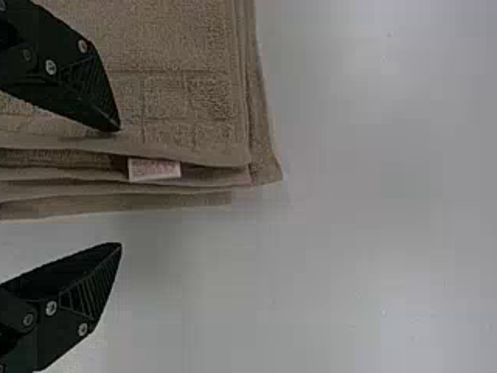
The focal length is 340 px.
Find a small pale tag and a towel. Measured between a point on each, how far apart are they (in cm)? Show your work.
Small pale tag: pixel (146, 170), depth ≈ 18.7 cm
Towel: pixel (47, 167), depth ≈ 17.6 cm
Offset across the image ≈ 4.9 cm
Depth offset = 18.7 - 17.6 = 1.1 cm
Total distance = sqrt(offset across the image^2 + depth offset^2) = sqrt(4.9^2 + 1.1^2) = 5.0 cm
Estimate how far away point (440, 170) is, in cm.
24.7
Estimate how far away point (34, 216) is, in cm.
19.1
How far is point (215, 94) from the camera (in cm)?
21.3
